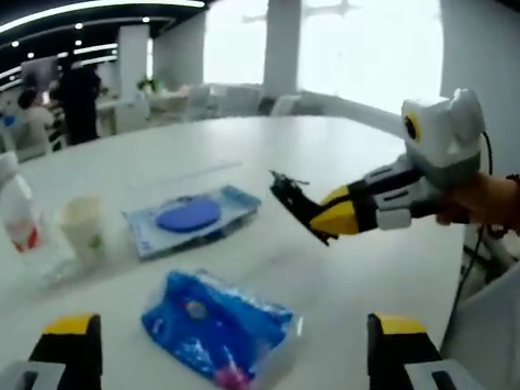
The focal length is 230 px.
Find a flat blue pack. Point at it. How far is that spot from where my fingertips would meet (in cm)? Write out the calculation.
Where the fingertips would meet: at (228, 307), depth: about 12.4 cm
Flat blue pack: at (191, 219), depth: about 35.7 cm
Forward = object depth - fingertip depth = 35.7 - 12.4 = 23.3 cm
Right of the fingertips: about -6.2 cm
Down from the fingertips: about -4.8 cm
Distance = sqrt(forward^2 + right^2 + down^2) = sqrt(23.3^2 + (-6.2)^2 + (-4.8)^2) = 24.6 cm
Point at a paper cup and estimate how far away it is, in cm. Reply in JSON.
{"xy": [85, 227], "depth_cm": 23.4}
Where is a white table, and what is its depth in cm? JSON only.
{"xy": [355, 323], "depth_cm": 21.5}
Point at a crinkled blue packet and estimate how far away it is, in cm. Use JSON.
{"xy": [218, 329], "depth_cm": 18.9}
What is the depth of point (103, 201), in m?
0.42
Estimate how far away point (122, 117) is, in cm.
259.3
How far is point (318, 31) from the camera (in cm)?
196.7
